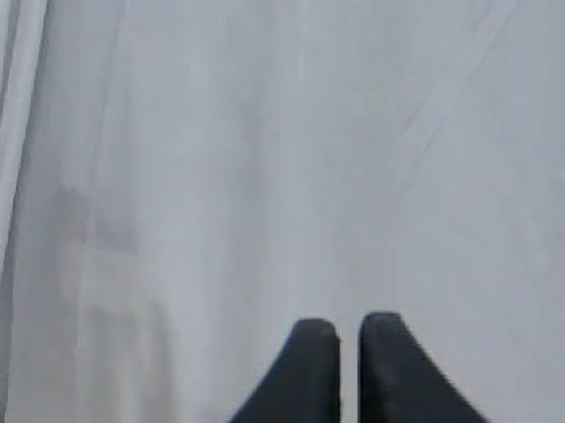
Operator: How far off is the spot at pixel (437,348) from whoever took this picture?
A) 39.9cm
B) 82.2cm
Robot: B)
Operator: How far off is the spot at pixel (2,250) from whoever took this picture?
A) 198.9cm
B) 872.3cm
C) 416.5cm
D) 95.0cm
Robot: D)
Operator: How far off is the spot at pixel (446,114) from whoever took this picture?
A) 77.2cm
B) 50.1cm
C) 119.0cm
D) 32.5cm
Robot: A)
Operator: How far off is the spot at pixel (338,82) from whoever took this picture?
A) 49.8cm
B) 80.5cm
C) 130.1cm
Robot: B)
